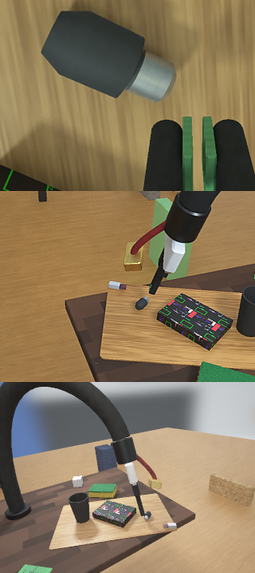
What's the as-the-crow-flies distance from the surface at [1, 45] to the plug located at [106, 57] (cm)?
3.7
Roughly how far is the surface at [154, 112] from the surface at [41, 179] in the actual scene (cm)?
4.4
Looking at this photo, would you say the surface at [103, 73] is nearer to the camera than the surface at [41, 179]? Write 1 for yes and 0 for no.
1
Who's farther from the camera here, the plug located at [106, 57] or the surface at [154, 112]?
surface at [154, 112]
For this image, is the surface at [1, 45] less than 20 centimetres away from the camera? Write 1 for yes and 0 for no.
1
